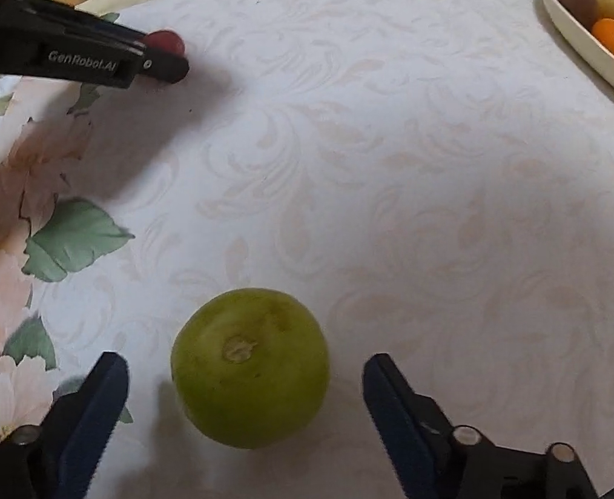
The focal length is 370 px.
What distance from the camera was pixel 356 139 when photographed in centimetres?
18.2

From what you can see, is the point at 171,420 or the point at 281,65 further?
the point at 281,65

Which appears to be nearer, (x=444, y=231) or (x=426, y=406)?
(x=426, y=406)

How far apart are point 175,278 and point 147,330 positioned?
1.04 inches

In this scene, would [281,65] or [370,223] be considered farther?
[281,65]

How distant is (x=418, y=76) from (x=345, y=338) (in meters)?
0.16

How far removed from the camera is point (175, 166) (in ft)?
0.59

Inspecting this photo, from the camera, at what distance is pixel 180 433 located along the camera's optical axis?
5.13 inches

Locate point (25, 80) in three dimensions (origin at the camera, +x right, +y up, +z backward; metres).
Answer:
(-0.227, 0.148, -0.222)

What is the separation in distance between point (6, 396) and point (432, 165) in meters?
0.25

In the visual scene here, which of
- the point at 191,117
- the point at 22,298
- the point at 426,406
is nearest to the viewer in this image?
the point at 426,406

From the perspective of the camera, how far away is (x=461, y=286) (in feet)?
0.50

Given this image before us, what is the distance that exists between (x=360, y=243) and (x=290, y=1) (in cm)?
20.2

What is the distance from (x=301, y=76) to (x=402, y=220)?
0.343ft

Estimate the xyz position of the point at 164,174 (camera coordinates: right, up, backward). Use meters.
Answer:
(-0.072, 0.039, -0.178)

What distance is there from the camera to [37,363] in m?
0.14

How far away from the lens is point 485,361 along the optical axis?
0.457 feet

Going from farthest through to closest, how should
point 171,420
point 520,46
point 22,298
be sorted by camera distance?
point 520,46 → point 22,298 → point 171,420

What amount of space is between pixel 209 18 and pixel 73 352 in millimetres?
243

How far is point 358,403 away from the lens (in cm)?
13.5

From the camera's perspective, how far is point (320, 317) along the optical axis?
0.488 feet

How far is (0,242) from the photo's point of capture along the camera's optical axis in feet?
0.54

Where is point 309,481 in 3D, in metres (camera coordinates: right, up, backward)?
(0.004, -0.088, -0.123)
